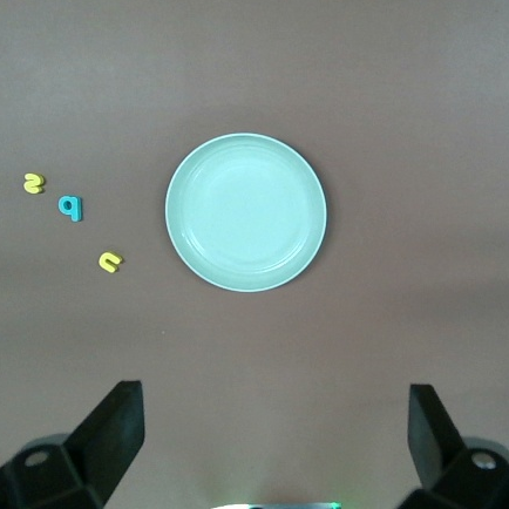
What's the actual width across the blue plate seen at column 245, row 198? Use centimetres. Maybe 19.9 cm.
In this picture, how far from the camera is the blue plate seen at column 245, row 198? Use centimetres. Approximately 57.4 cm.
